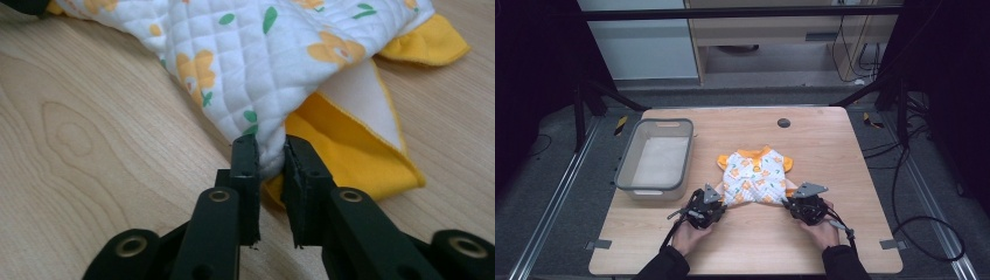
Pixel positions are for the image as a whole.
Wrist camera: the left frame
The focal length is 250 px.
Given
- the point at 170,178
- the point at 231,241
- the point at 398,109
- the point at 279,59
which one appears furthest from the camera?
the point at 398,109

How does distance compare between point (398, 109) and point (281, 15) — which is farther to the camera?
point (398, 109)

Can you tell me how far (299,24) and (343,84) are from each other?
5.2 cm

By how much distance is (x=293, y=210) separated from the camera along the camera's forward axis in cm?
8.0

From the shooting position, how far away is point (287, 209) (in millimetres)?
88

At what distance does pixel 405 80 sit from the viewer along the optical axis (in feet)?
0.515

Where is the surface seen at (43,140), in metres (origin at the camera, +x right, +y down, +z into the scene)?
(-0.102, 0.000, 0.127)

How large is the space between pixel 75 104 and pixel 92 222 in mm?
69

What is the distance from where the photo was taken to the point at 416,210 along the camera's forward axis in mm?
117

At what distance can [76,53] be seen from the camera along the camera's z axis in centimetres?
15.7

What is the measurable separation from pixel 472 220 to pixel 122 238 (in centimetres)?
14.5

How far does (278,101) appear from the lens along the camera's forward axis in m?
0.088

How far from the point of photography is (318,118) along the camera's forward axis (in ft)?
0.357

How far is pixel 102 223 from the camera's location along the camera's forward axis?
109 mm

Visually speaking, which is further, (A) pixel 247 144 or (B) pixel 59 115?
(B) pixel 59 115

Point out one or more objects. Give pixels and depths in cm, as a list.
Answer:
- quilted cloth (257, 64): 9.4 cm

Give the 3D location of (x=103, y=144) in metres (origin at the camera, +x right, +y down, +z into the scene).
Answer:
(-0.072, 0.002, 0.127)

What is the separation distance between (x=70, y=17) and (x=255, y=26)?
0.497 feet
